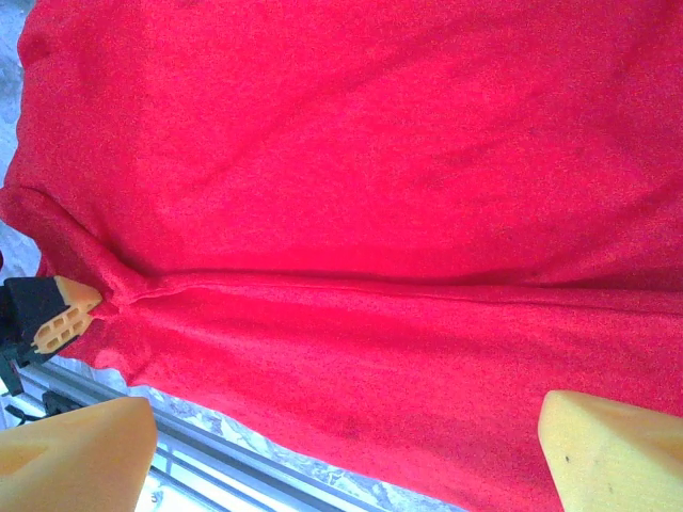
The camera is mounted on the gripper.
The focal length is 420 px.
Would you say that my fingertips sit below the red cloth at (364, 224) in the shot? Yes.
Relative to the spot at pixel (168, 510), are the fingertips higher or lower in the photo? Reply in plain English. The fingertips are higher in the photo.
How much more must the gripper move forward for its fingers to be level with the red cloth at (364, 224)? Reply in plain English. About 14.6 centimetres along the axis.
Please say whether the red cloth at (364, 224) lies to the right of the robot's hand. Yes.
